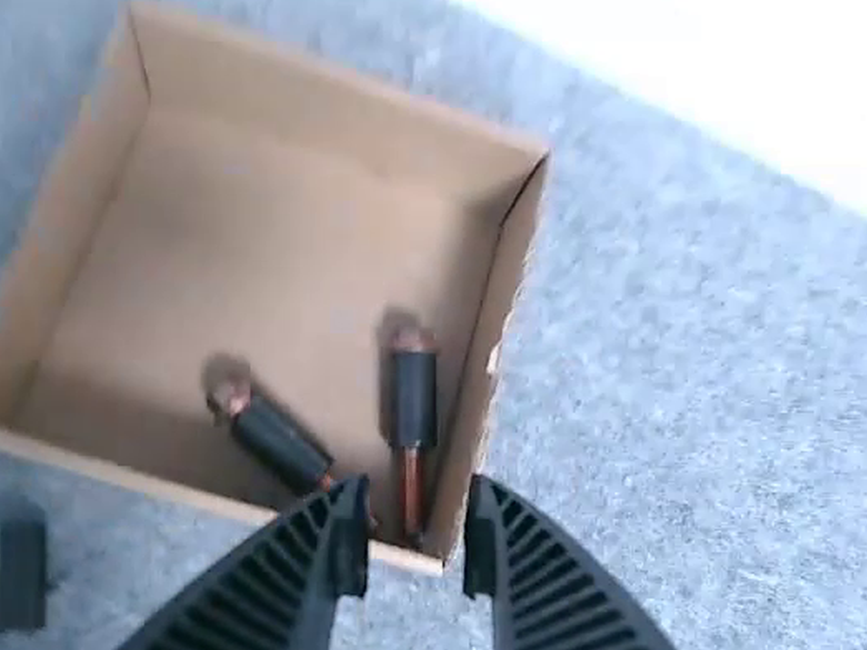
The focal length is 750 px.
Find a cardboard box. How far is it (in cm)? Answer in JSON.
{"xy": [249, 201], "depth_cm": 28.9}
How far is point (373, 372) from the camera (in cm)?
28.3
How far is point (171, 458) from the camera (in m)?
0.26
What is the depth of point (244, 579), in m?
0.10
